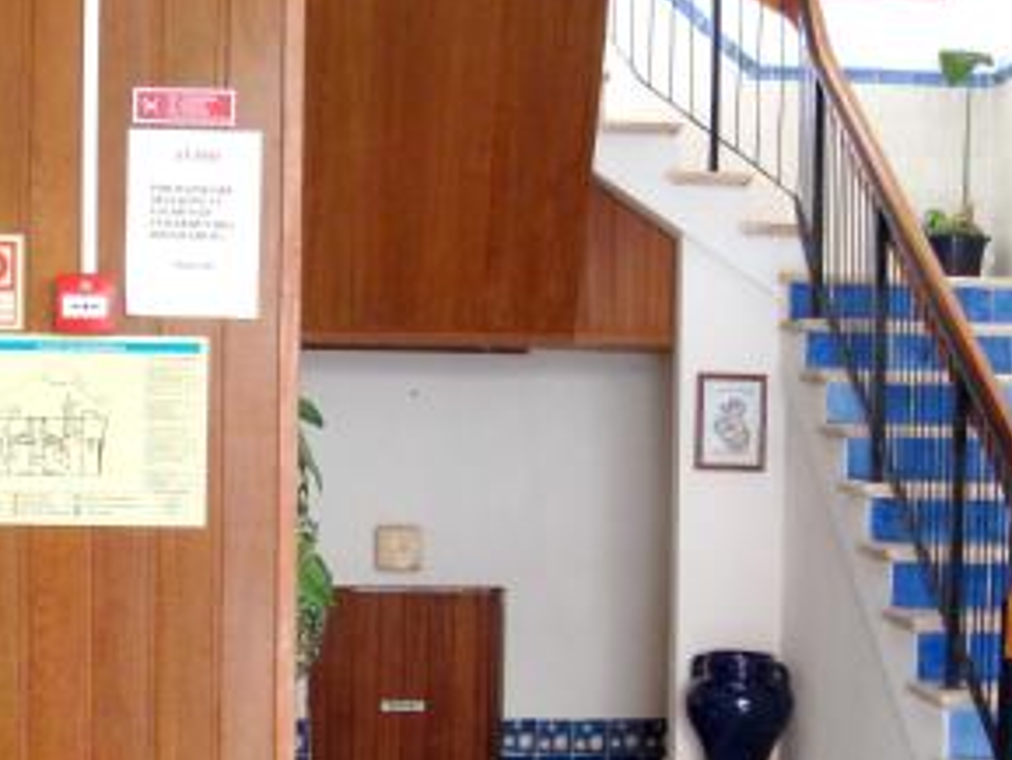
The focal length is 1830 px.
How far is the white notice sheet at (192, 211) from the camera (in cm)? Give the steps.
Edge pixels: (192, 128), (192, 319)
Physical size: about 29.4 cm
Size in pixels = 319 - 128 = 191 px
Distance from the camera = focal length * physical size / size in pixels = 1830 * 29.4 / 191 = 281.7 cm
